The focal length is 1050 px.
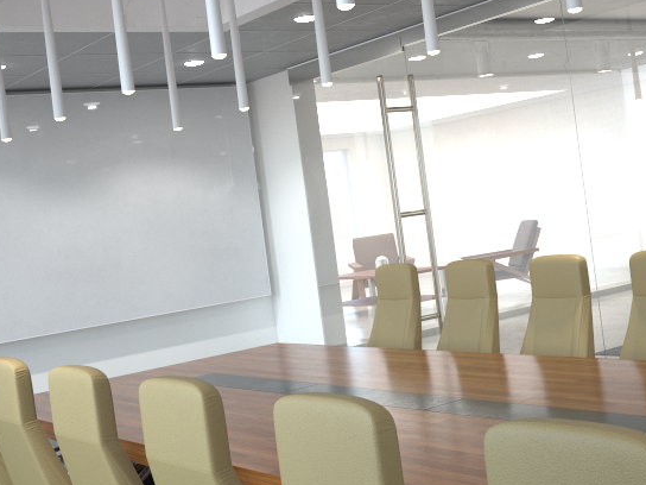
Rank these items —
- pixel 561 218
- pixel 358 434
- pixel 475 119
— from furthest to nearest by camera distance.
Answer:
pixel 475 119
pixel 561 218
pixel 358 434

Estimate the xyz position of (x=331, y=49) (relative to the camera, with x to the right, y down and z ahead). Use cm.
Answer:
(9, -198, 1075)

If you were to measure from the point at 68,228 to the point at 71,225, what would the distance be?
0.18 ft

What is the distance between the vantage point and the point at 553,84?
8.63 m

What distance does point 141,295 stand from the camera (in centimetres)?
1145

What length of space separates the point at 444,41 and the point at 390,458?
25.1ft

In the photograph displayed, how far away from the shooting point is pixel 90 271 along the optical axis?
11.1 meters

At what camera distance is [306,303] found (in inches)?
475

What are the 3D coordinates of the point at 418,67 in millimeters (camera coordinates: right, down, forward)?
(911, -1668, 9968)

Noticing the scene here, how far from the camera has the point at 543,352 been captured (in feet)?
21.5

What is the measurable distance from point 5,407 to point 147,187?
7.20 meters

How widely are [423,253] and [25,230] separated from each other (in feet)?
13.2

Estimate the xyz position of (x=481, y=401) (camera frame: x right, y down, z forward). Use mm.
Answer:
(732, 731, 4864)

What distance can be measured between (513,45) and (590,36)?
2.75ft

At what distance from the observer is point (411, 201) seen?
1030 centimetres

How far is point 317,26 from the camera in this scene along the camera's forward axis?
644 cm

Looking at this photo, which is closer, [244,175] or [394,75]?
[394,75]

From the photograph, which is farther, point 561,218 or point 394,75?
point 394,75

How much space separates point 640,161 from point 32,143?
6118 mm

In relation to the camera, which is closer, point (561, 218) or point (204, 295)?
point (561, 218)

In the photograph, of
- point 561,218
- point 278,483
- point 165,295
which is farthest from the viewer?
point 165,295

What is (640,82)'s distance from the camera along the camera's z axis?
312 inches

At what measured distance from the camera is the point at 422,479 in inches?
143
